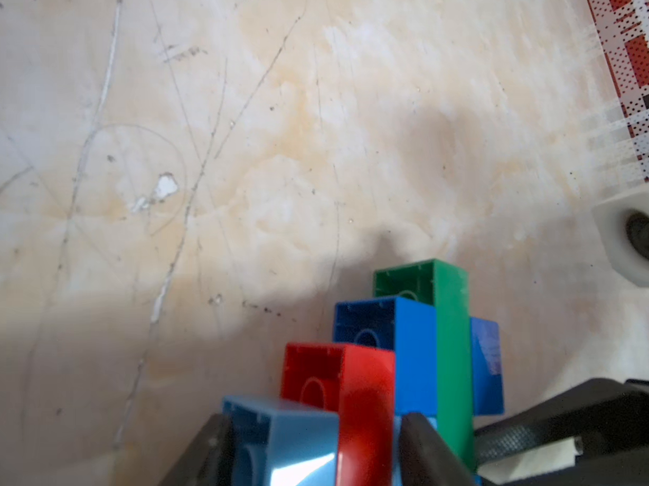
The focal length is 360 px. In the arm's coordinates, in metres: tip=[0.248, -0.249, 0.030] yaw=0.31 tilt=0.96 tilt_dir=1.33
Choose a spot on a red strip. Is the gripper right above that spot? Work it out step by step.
Red strip: pixel (357, 412)
Where the gripper would land: (315, 432)
Offset right in the image ~ 0.005 m
Offset up in the image ~ 0.006 m
Image right, in the arm's axes = (cos(yaw), sin(yaw)) = (cos(0.31), sin(0.31)) = (0.952, 0.305)
Image up, in the arm's axes = (-sin(yaw), cos(yaw)) = (-0.305, 0.952)
Move = offset right * image right + offset up * image up = 0.005 * (0.952, 0.305) + 0.006 * (-0.305, 0.952) = (0.003, 0.007) m
New position = tip + move = (0.248, -0.249) + (0.003, 0.007) = (0.251, -0.242) m
Distance to move = sqrt(0.003**2 + 0.007**2) = 0.008 m
Lined up (within 0.02 m)? 0.008 < 0.02, so yes
